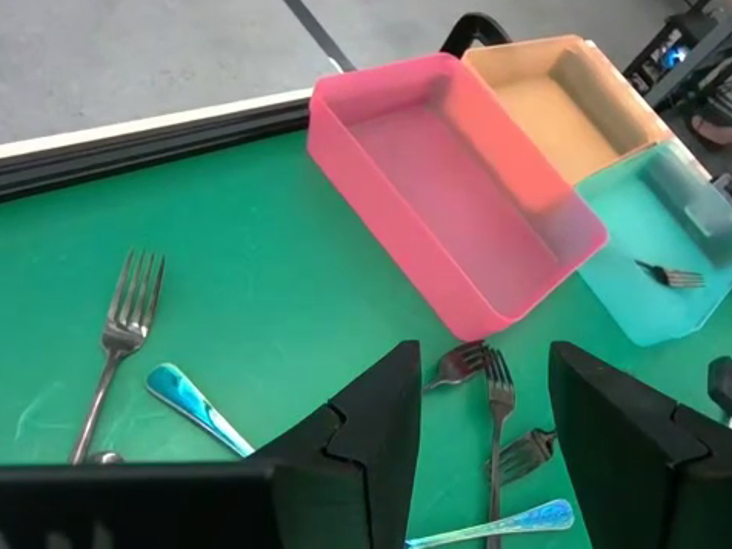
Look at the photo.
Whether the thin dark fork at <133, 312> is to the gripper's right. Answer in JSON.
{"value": false}
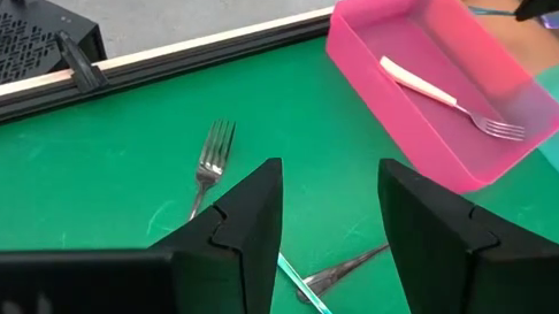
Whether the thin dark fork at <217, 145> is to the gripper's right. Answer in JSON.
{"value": false}
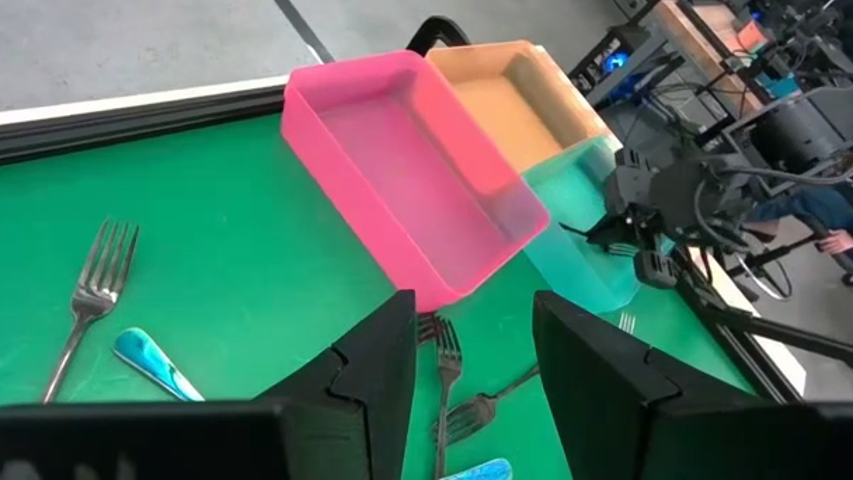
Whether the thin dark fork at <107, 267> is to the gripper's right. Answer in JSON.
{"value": false}
